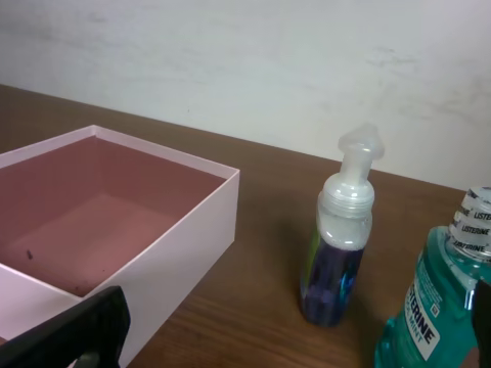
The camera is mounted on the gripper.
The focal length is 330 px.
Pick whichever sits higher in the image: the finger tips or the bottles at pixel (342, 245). the bottles at pixel (342, 245)
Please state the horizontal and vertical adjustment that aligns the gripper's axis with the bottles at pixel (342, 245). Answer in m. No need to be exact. right: 0.04; down: 0.08
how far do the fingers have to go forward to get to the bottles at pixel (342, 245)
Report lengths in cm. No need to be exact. 14
